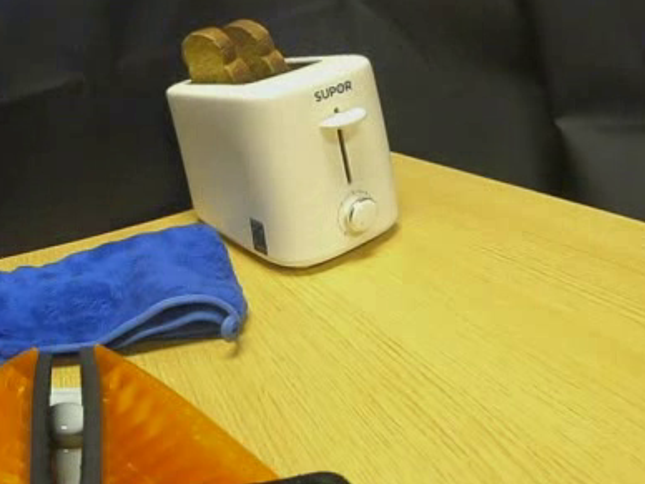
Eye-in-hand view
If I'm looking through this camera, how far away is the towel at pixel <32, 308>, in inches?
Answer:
Looks like 13.4 inches.
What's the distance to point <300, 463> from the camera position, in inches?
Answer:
It's about 9.1 inches away.
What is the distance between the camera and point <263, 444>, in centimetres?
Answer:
I'd estimate 24.4 centimetres.
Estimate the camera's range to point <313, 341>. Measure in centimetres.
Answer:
Maybe 32.7 centimetres.
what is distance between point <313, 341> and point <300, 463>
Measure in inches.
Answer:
That's roughly 4.2 inches.
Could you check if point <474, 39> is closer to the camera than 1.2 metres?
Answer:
yes
